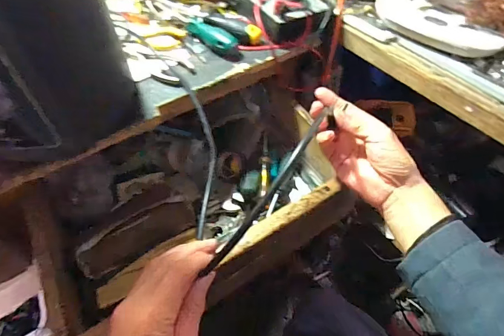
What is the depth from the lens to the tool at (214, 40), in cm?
49.8
